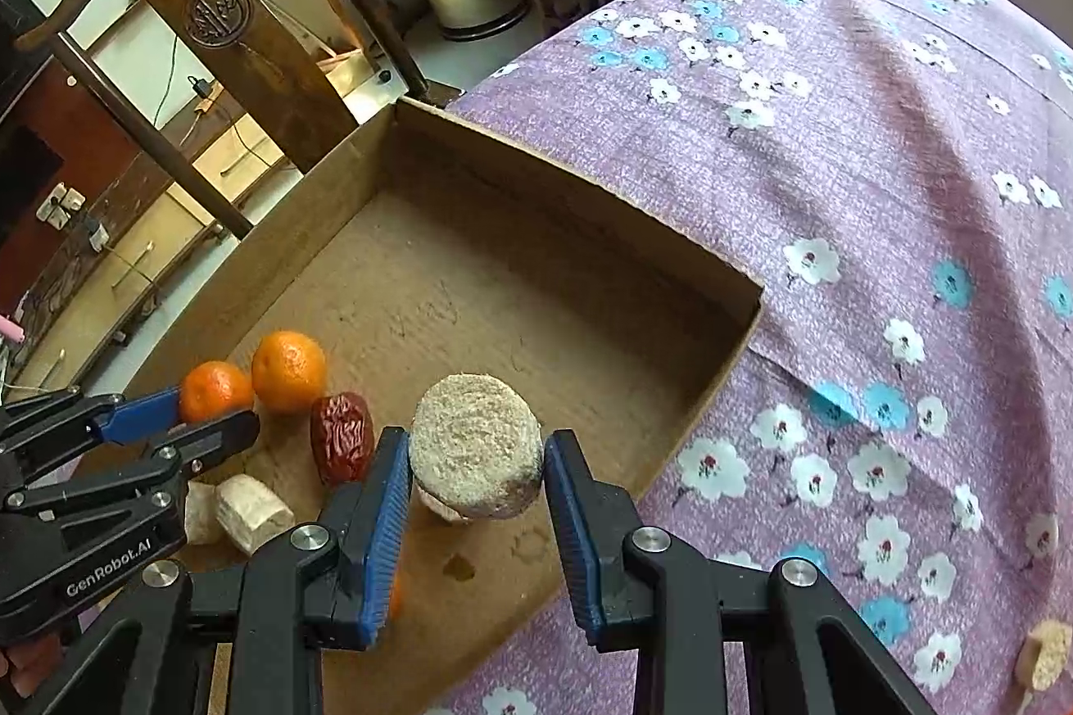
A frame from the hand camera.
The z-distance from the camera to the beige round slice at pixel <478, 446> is 0.111 meters.
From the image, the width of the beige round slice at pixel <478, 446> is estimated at 0.031 meters.
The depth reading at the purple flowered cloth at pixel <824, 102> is 0.214 meters.
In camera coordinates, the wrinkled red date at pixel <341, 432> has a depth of 0.185 meters.
